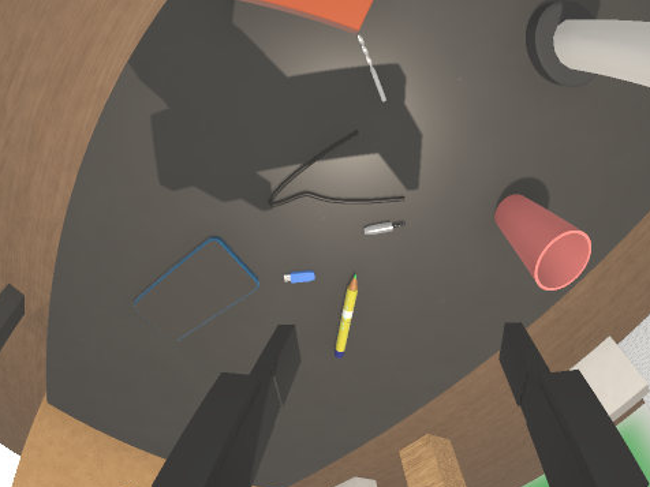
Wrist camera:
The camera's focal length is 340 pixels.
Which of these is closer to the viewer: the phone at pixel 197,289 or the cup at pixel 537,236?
the cup
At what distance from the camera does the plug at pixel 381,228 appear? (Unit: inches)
12.9in
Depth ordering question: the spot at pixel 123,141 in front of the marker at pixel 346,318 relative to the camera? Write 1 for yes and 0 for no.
1
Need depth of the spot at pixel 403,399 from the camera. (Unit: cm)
49.4cm
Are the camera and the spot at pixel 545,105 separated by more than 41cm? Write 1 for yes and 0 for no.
0
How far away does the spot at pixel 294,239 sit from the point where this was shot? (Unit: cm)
34.1cm
